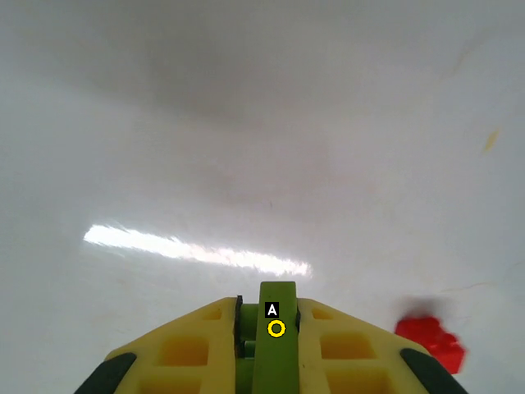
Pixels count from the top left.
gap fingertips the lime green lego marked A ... 0.8 inches.
